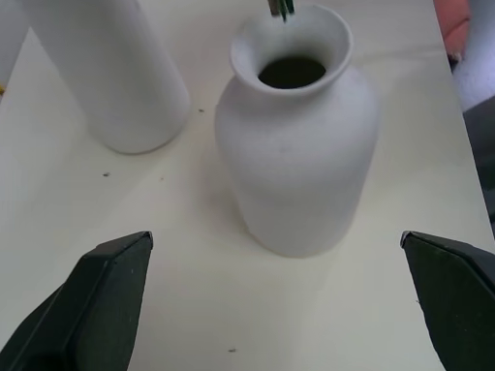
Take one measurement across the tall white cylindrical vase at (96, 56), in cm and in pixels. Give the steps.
Real size: about 6.4 cm
Endpoints: (61, 77), (149, 26)
Size in pixels = sqrt((149 - 61)^2 + (77 - 26)^2) = 102 px
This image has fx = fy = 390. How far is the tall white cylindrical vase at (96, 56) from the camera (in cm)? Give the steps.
Depth = focal length * real size / size in pixels = 390 * 6.4 / 102 = 24.5 cm
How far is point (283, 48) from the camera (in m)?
0.158
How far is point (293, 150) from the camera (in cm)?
15.3
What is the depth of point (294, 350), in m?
0.227
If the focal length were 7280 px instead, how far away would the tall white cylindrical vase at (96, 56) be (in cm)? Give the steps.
Depth = focal length * real size / size in pixels = 7280 * 6.4 / 102 = 456.8 cm
